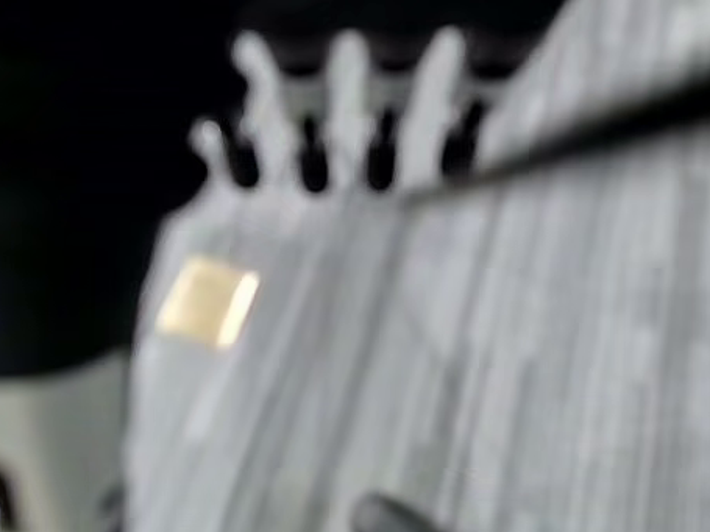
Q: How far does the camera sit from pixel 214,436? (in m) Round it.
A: around 0.62 meters
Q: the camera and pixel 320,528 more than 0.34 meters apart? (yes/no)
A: yes
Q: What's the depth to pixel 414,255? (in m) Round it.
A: around 0.68 meters
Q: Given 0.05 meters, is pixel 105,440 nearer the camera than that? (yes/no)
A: no
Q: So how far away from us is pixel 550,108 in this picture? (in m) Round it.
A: around 0.75 meters
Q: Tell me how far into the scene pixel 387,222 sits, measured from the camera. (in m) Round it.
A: around 0.71 meters
